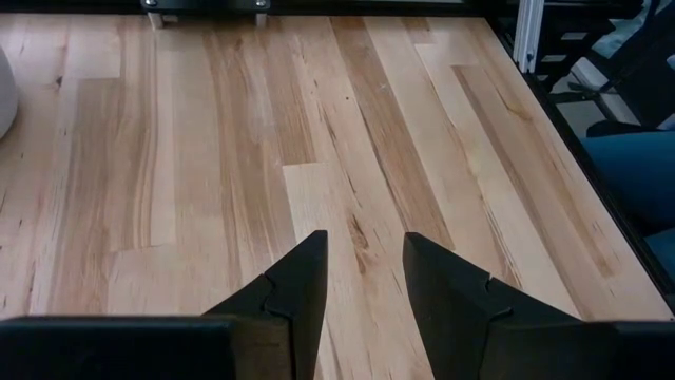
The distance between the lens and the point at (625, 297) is 0.300 m.
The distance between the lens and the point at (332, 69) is 0.374 m.
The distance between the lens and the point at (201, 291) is 0.242 m.
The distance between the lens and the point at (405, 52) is 0.410 m.
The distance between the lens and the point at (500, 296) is 0.066 m.
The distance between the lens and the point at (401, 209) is 0.303 m.
